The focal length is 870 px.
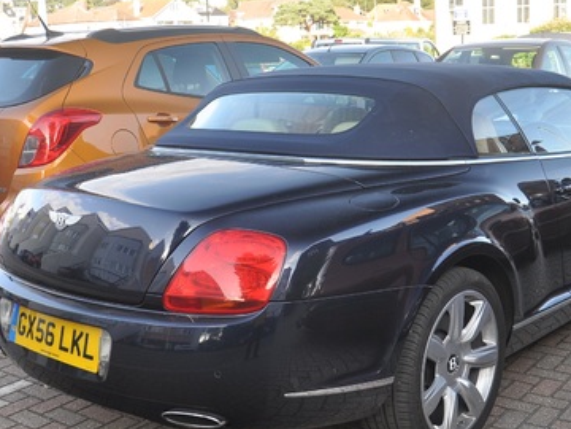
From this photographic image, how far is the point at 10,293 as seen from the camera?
3.29 metres

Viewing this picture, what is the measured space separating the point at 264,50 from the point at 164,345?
4.23m

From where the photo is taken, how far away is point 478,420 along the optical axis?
3368mm

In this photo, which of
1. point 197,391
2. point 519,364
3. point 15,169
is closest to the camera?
point 197,391

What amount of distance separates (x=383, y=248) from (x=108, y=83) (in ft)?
10.1

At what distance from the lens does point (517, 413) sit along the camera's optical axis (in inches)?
143

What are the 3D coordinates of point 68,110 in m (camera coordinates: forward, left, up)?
(5.21, 1.29, 0.62)

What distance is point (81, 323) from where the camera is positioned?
296 centimetres

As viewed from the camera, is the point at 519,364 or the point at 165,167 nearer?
the point at 165,167

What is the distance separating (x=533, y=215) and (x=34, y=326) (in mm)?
2080

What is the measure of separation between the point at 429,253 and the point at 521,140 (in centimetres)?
114

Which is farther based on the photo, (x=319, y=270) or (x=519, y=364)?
(x=519, y=364)

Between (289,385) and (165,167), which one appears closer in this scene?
(289,385)

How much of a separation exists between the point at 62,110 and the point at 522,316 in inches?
117

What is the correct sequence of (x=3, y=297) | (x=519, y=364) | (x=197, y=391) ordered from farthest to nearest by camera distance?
(x=519, y=364)
(x=3, y=297)
(x=197, y=391)

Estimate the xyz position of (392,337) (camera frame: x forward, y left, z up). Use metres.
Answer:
(2.97, -0.37, -0.42)

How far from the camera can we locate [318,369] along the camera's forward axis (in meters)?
2.84

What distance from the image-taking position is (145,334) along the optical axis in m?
2.80

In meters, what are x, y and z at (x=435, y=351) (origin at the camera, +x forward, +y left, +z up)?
(3.17, -0.55, -0.50)

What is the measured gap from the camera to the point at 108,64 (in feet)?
18.3

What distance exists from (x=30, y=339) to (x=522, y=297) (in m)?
1.97

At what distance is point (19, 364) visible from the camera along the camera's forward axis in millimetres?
3341

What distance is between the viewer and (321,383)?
2855mm
